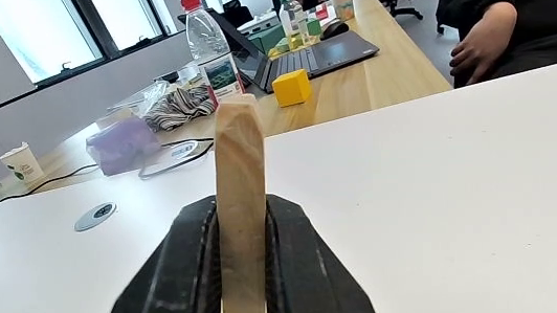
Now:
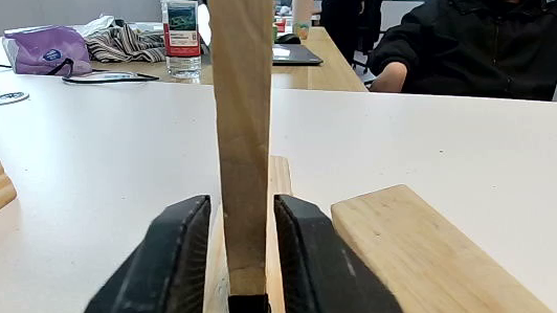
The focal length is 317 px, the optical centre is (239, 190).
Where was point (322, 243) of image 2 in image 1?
on the gripper
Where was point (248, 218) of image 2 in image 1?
moved
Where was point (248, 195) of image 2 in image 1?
moved
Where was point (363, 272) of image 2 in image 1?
on the gripper
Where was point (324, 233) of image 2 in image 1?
on the gripper
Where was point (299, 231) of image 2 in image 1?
on the gripper
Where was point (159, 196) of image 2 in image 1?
out of view
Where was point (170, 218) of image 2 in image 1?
on the gripper
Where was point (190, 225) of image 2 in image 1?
on the gripper
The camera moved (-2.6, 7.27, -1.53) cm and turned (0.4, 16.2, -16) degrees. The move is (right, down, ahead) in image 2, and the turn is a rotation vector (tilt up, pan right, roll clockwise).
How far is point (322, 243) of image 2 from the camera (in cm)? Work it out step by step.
Match in image 1: it moves with the camera, so can't triangulate
Depth by eye ≈ 7.2 cm
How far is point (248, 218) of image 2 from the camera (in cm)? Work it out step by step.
Match in image 1: it moved, so can't triangulate
Depth by eye ≈ 9.1 cm
